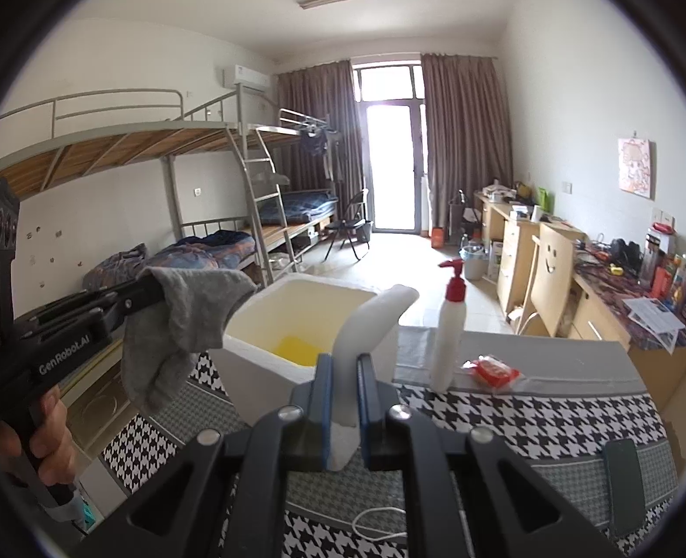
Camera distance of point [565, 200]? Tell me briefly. Looking through the camera, point [565, 200] is about 155.6cm away.
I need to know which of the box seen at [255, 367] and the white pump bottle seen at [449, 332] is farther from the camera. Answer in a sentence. Given the box seen at [255, 367] and the white pump bottle seen at [449, 332], the farther one from the lens is the white pump bottle.
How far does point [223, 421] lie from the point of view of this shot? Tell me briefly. Point [223, 421] lies at roughly 33.3cm from the camera.
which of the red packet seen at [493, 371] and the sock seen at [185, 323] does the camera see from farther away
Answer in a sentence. Of the red packet seen at [493, 371] and the sock seen at [185, 323], the camera is farther from the red packet.
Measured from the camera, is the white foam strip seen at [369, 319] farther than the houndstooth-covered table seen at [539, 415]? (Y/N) N
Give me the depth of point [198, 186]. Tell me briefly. The range from the camera to point [198, 186] is 250.4cm.
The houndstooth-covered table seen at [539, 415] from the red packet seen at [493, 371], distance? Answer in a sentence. The 3D distance between the houndstooth-covered table seen at [539, 415] and the red packet seen at [493, 371] comes to 11.0cm.
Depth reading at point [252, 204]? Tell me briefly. Point [252, 204] has a depth from the camera of 177.2cm.
